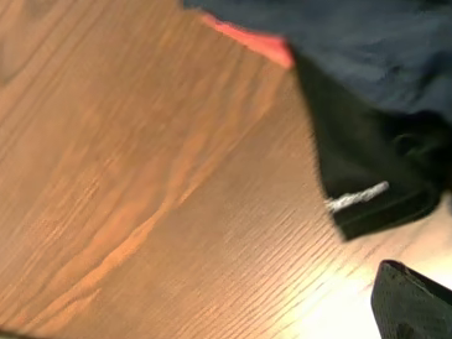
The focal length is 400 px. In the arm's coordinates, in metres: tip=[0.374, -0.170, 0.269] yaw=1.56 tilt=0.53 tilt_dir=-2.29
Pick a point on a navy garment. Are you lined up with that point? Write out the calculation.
Navy garment: at (374, 3)
Where the gripper would land: (304, 162)
Gap right in the image: about 0.048 m
Gap up in the image: about 0.118 m
Image right, in the arm's axes = (cos(yaw), sin(yaw)) = (cos(1.56), sin(1.56)) = (0.011, 1.000)
Image up, in the arm's axes = (-sin(yaw), cos(yaw)) = (-1.000, 0.011)
Move = gap right * image right + gap up * image up = 0.048 * (0.011, 1.000) + 0.118 * (-1.000, 0.011) = (-0.117, 0.049) m
Target = tip + move = (0.374, -0.170) + (-0.117, 0.049) = (0.257, -0.121) m
Distance to move = sqrt((-0.117)^2 + 0.049^2) = 0.127 m
Lined up (within 0.02 m)? 0.127 >= 0.02, so no
